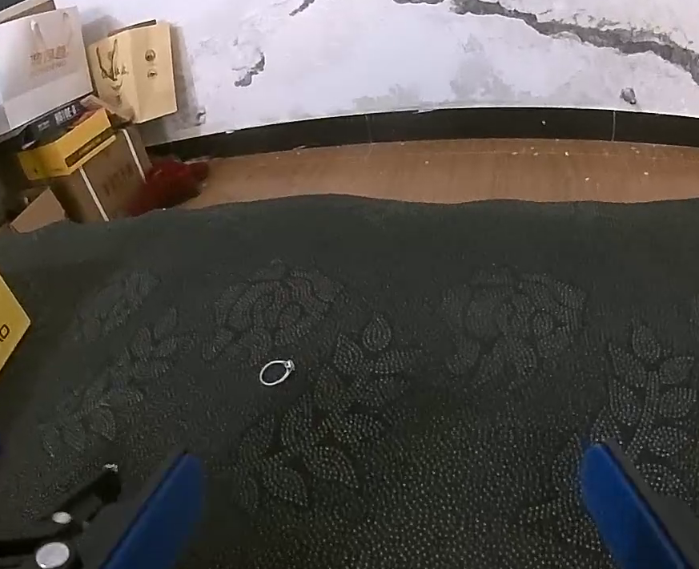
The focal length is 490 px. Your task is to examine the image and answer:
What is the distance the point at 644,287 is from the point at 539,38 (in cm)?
125.2

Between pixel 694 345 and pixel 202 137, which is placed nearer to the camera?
pixel 694 345

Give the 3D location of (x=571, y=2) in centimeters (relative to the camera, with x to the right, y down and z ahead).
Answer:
(60.9, -82.4, 113.9)

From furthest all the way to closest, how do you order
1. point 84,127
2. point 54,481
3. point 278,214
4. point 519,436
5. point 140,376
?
point 84,127, point 278,214, point 140,376, point 54,481, point 519,436

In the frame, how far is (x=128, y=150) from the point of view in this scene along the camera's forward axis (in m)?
1.52

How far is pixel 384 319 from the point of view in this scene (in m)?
0.31

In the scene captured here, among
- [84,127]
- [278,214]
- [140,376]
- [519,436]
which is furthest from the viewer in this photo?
[84,127]

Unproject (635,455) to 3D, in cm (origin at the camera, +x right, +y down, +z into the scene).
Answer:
(13.9, 8.3, 20.1)

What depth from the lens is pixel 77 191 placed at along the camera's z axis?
134.7 cm

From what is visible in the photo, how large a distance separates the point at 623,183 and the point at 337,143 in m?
0.94

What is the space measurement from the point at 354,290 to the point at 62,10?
159.0cm

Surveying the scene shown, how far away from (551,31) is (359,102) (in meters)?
0.65

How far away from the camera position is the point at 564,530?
184mm

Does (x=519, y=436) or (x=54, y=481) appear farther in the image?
(x=54, y=481)

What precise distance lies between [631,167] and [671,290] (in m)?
1.17

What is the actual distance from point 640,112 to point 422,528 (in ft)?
4.96

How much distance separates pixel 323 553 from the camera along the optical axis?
0.20 meters

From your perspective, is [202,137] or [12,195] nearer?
[12,195]

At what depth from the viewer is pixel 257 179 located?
158.2 cm

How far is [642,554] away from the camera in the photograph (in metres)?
0.07

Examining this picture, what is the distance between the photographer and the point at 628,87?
4.057 ft

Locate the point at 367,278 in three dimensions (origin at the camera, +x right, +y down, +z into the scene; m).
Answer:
(0.013, -0.004, 0.347)

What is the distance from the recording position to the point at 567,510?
7.54 inches
